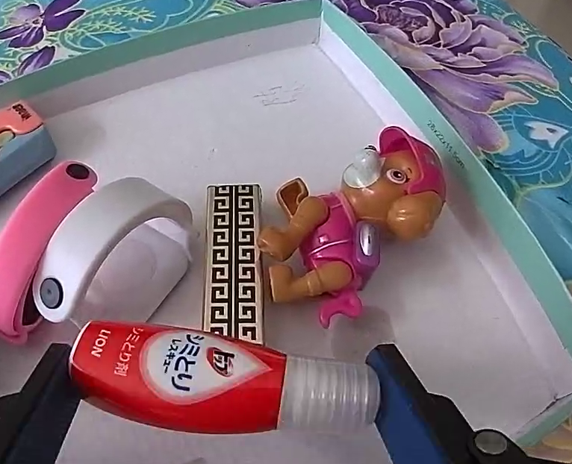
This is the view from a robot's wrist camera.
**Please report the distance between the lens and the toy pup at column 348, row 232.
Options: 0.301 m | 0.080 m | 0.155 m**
0.155 m

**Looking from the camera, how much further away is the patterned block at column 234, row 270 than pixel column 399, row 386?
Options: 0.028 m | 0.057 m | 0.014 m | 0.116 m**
0.057 m

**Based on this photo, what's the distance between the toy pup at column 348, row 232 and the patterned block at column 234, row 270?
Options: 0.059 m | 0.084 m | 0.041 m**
0.041 m

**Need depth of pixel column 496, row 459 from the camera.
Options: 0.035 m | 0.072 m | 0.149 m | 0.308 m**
0.072 m

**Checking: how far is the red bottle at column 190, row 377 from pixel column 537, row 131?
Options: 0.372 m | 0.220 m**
0.220 m

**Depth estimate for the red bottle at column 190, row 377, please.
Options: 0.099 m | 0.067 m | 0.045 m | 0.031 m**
0.099 m

